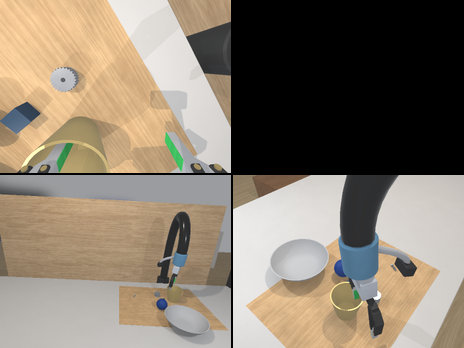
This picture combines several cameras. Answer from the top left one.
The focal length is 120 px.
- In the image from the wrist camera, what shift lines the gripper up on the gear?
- Approximately 7.4 cm left and 5.7 cm up.
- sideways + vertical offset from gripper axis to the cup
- Move 6.2 cm left and 5.9 cm down.
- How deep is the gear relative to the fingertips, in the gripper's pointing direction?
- Around 3.4 cm to go.
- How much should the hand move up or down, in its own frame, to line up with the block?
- Go 1.3 cm up.
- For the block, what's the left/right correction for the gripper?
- I'd say 12.5 cm left.
